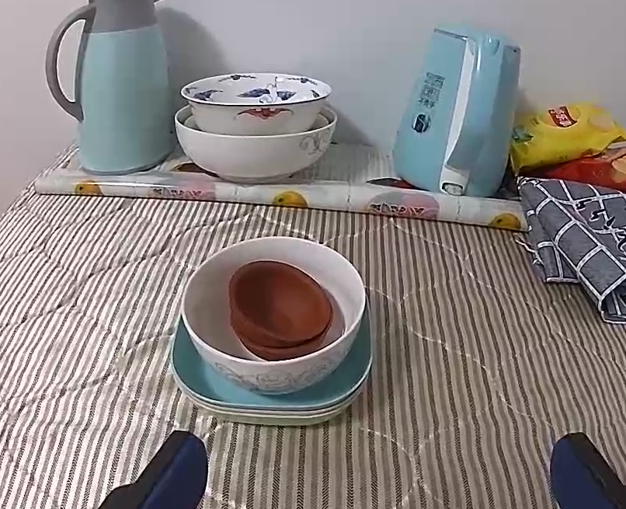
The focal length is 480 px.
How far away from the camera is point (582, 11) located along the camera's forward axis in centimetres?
53.5

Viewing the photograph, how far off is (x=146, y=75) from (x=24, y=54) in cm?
27.7

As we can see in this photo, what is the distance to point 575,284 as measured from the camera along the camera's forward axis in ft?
1.50

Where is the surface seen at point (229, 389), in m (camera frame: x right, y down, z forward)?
(-0.059, 0.091, 0.317)

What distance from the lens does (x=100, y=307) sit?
1.287ft

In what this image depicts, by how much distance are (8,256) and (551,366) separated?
54.7 centimetres

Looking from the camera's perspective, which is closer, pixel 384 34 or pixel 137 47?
pixel 137 47

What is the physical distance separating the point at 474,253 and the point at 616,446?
249 millimetres

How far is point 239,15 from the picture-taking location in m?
0.58

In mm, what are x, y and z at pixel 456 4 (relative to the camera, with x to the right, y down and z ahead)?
(177, -340, 556)

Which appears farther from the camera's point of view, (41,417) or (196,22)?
(196,22)

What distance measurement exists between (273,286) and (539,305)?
0.27 metres

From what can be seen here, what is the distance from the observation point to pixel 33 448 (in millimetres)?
277

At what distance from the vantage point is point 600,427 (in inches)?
12.37

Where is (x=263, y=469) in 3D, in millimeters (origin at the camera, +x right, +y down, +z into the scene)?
(-34, 135, 282)

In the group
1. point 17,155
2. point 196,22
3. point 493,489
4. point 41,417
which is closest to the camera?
point 493,489

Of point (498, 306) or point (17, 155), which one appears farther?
point (17, 155)

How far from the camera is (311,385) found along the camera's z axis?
0.982 ft

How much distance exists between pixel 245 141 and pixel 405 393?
292 millimetres

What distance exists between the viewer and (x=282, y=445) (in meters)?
0.30

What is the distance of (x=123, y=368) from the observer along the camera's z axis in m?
0.34

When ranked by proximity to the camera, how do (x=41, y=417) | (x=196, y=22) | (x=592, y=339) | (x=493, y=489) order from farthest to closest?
(x=196, y=22) → (x=592, y=339) → (x=41, y=417) → (x=493, y=489)

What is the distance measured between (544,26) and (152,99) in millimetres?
526
